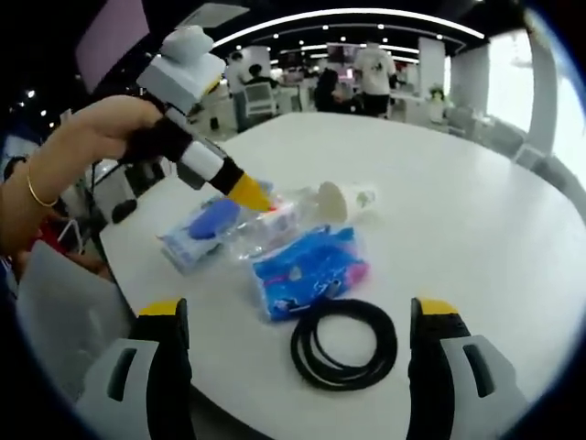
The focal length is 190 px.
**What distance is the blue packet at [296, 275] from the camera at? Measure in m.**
Roughly 0.213 metres.

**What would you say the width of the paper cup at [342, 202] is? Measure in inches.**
Maybe 2.0 inches.

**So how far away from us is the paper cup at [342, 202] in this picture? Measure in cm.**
It's 25.2 centimetres away.

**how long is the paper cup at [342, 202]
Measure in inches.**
Somewhere around 3.4 inches.

